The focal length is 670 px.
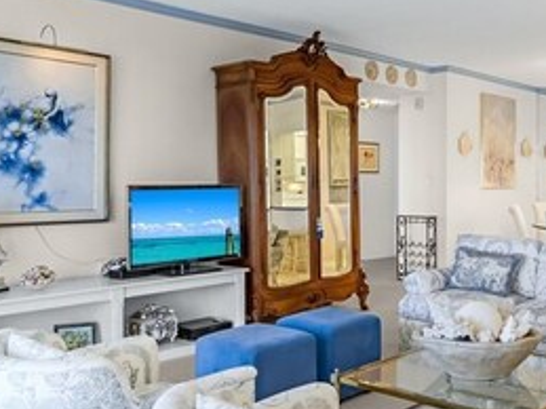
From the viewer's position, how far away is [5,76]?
4.53 metres

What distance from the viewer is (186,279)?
15.8 feet

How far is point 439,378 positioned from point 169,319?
8.05 ft

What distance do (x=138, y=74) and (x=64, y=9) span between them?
2.15 feet

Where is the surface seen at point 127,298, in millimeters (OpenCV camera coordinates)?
(-958, 639, 4804)

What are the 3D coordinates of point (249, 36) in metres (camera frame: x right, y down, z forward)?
(-0.17, -1.43, 5.84)

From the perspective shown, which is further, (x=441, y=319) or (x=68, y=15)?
(x=68, y=15)

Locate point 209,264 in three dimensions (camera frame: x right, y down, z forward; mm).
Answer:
(-441, 446, 5137)

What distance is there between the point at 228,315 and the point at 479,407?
9.81 ft

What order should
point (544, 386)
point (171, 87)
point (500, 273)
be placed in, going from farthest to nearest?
point (171, 87)
point (500, 273)
point (544, 386)

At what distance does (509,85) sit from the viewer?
8.57m

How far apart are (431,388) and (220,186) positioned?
9.29 ft

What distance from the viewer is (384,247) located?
32.5ft

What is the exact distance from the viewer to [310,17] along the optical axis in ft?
18.1

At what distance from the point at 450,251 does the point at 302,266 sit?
103 inches

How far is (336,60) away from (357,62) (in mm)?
324

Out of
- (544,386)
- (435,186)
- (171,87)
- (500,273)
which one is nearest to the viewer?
(544,386)

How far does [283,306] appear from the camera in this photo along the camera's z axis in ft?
17.7

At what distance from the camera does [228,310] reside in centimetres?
525

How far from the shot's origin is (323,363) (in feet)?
12.0

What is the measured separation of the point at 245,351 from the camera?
10.8ft

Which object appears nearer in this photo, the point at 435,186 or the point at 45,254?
the point at 45,254

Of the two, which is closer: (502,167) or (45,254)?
(45,254)
